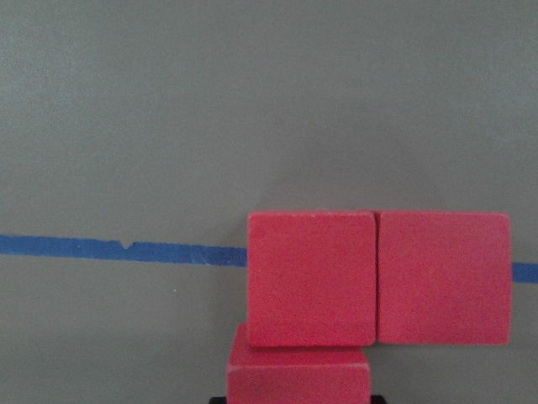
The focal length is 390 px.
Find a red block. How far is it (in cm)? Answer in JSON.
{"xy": [311, 258], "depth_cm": 15.0}
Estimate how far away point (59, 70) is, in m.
0.197
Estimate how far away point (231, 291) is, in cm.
19.8
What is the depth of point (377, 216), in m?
0.153
